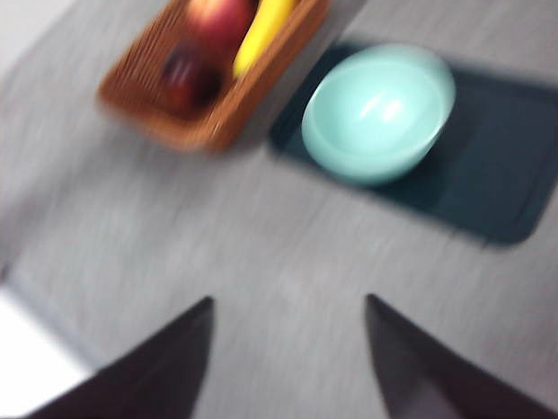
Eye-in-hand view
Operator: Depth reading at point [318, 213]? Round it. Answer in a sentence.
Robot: I'd say 39 cm.
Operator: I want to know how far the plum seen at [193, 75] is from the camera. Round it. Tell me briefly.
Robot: Roughly 45 cm from the viewpoint.
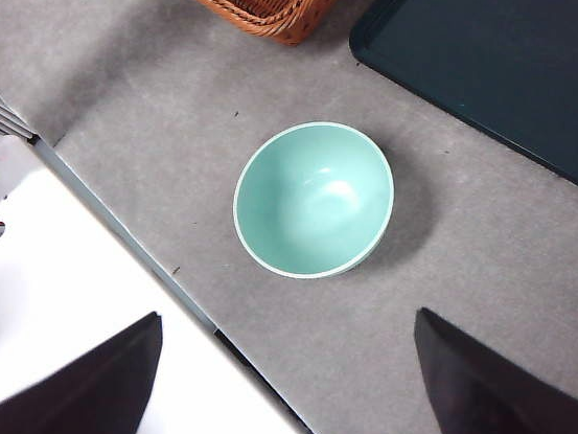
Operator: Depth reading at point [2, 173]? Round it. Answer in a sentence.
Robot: I'd say 52 cm.
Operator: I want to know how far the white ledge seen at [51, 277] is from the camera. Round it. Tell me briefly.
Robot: Roughly 45 cm from the viewpoint.
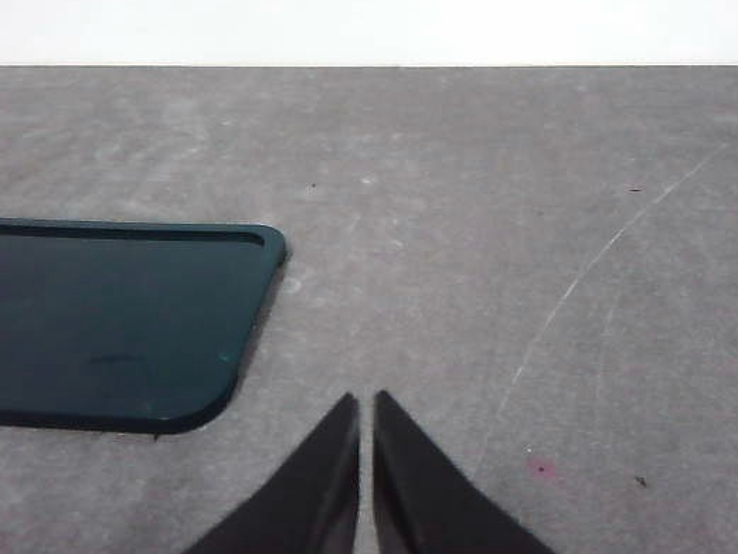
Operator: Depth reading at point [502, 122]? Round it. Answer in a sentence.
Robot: I'd say 55 cm.
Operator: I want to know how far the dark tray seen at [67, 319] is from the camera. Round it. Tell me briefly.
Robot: Roughly 34 cm from the viewpoint.
